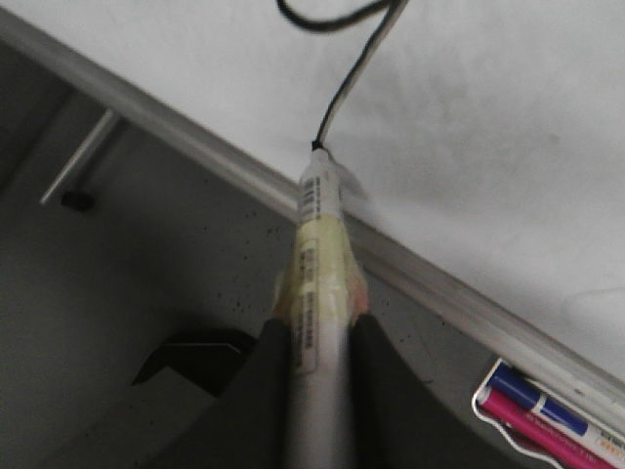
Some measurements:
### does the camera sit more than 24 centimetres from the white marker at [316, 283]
No

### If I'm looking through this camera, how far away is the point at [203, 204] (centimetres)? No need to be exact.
The point at [203, 204] lies at roughly 114 centimetres from the camera.

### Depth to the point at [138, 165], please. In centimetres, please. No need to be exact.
The distance from the camera to the point at [138, 165] is 119 centimetres.

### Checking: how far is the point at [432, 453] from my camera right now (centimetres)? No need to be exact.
Measured from the camera, the point at [432, 453] is 7 centimetres away.

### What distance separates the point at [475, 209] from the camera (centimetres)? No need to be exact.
In camera coordinates, the point at [475, 209] has a depth of 16 centimetres.

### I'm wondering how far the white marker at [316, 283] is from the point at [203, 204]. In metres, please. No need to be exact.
distance from the point at [203, 204] to the white marker at [316, 283] is roughly 1.06 metres

